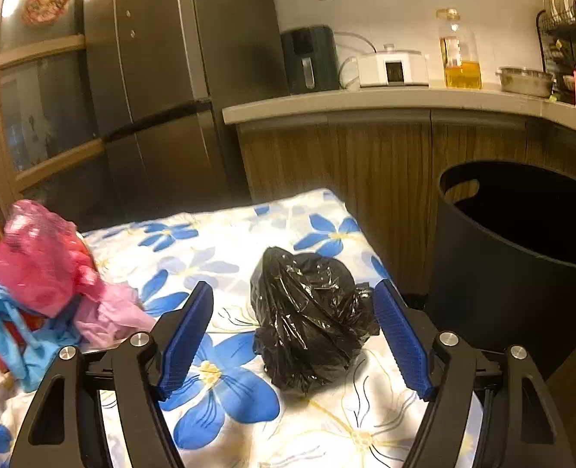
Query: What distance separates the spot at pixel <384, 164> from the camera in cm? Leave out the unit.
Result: 69.8
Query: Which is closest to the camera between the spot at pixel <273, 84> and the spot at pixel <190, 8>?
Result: spot at pixel <190, 8>
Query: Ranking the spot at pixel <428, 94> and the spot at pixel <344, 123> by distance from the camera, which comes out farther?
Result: spot at pixel <344, 123>
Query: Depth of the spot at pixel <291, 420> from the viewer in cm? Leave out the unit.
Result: 13.0
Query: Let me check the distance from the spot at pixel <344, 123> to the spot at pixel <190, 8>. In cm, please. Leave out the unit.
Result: 62.1
